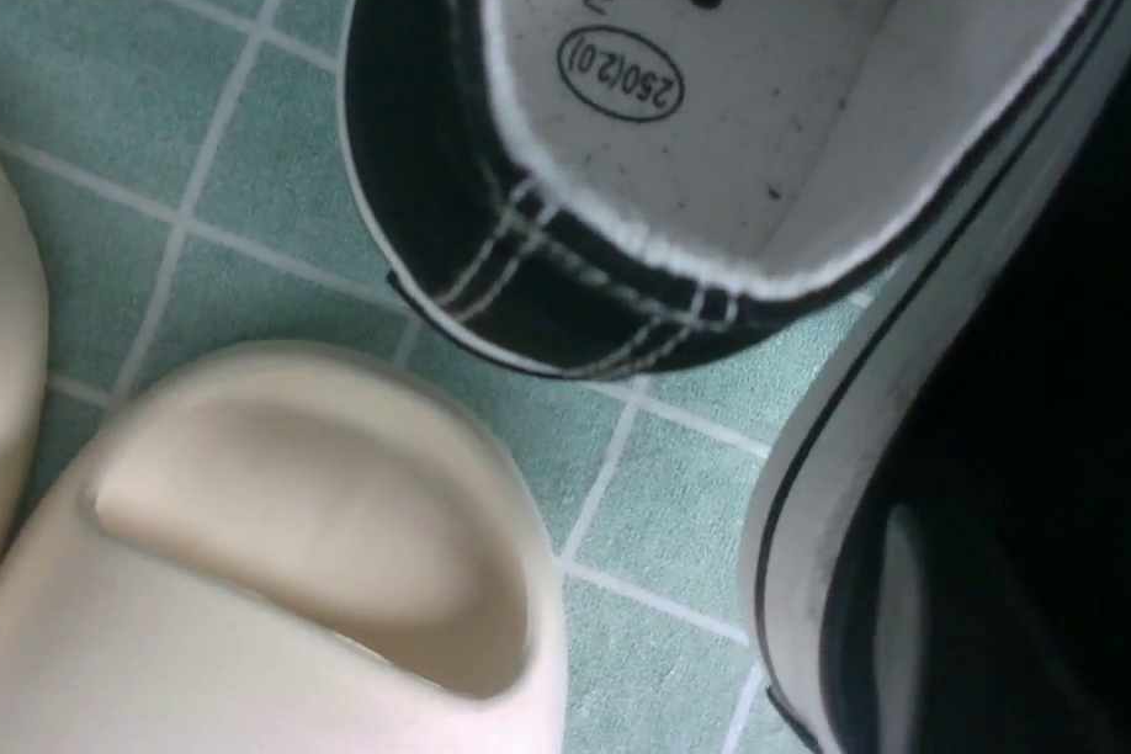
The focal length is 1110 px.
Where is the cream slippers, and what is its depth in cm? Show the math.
Pixel: (276, 557)
Opposite edges: (14, 548), (550, 548)
Size in pixels = 550 − 14 = 536 px
Physical size ≈ 9.3 cm
Distance = focal length × physical size / size in pixels = 1110 × 9.3 / 536 = 19.3 cm
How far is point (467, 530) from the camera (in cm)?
21.2
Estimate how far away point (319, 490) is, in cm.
20.9
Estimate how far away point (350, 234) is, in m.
0.215
